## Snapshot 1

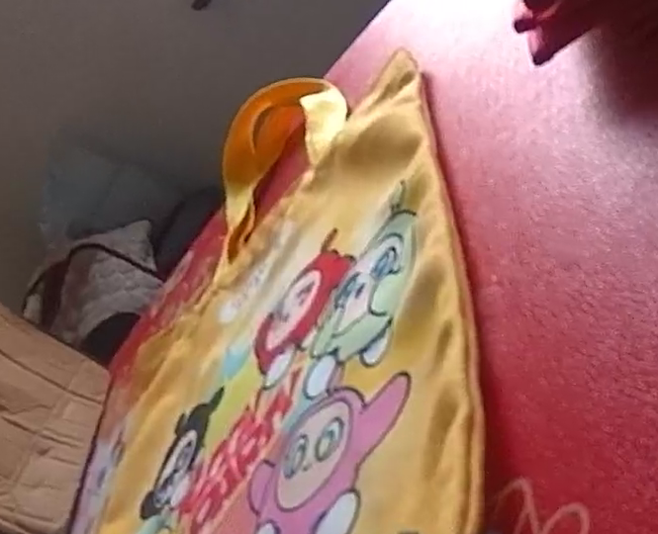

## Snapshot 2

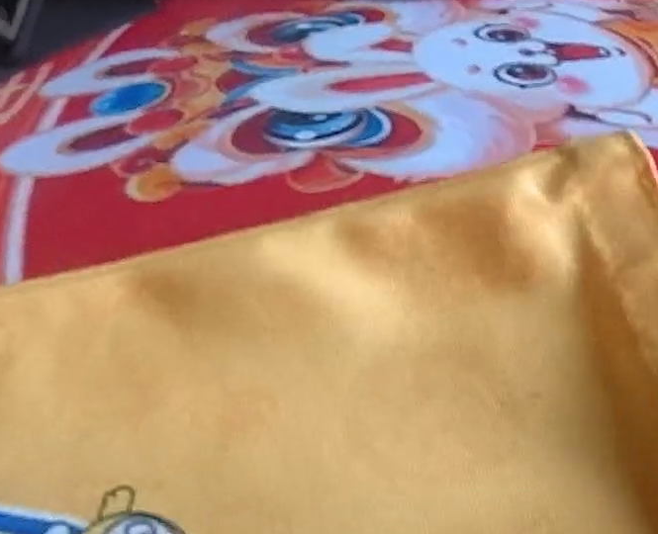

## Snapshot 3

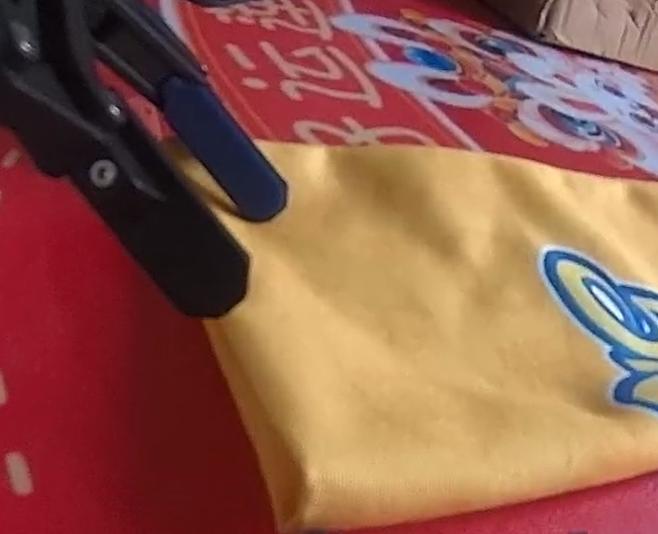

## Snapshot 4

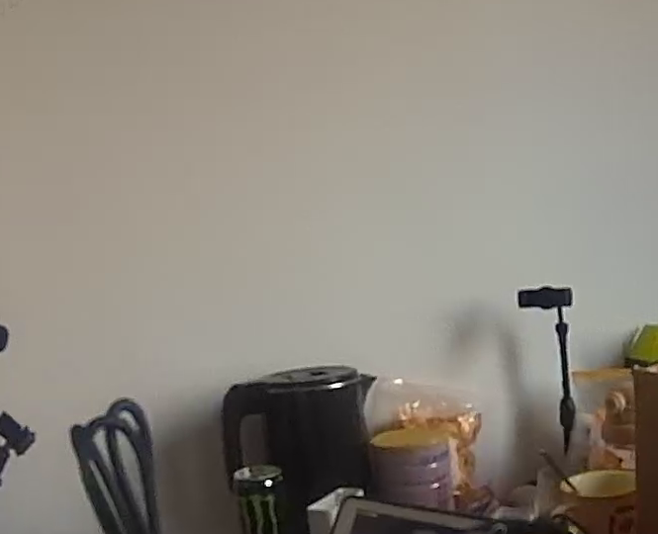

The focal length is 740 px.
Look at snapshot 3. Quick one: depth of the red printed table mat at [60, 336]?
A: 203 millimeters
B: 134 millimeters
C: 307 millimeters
A: 203 millimeters
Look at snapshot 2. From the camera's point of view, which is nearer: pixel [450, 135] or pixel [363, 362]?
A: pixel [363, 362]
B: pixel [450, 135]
A: pixel [363, 362]
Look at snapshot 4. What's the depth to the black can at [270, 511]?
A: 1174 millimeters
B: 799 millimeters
B: 799 millimeters
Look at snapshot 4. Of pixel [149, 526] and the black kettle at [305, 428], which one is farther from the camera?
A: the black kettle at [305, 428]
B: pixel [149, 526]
A: the black kettle at [305, 428]
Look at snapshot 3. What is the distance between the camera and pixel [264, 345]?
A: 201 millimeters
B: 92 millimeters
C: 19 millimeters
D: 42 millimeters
A: 201 millimeters
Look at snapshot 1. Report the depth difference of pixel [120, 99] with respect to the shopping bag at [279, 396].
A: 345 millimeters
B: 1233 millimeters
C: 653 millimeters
B: 1233 millimeters
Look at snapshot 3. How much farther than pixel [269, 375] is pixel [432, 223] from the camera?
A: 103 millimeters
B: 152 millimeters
A: 103 millimeters
